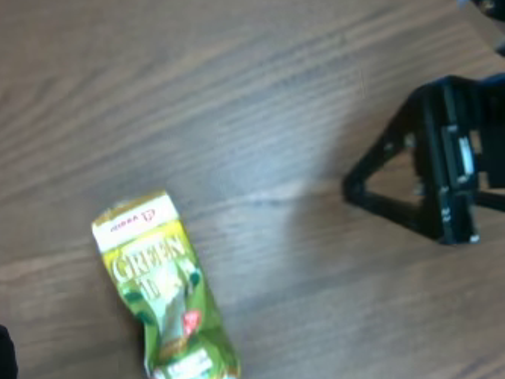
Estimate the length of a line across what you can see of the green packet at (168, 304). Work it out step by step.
Real size ≈ 4.7 cm
Endpoints: (135, 315), (210, 291)
Size in the image = sqrt((210 - 135)^2 + (315 - 291)^2) = 79 px
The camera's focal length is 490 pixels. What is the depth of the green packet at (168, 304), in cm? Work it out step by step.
Distance = focal length * real size / size in the image = 490 * 4.7 / 79 = 29.2 cm
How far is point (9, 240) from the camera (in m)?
0.337
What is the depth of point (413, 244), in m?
0.372
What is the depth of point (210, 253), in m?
0.352
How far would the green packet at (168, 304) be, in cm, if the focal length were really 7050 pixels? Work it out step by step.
Distance = focal length * real size / size in the image = 7050 * 4.7 / 79 = 419.4 cm
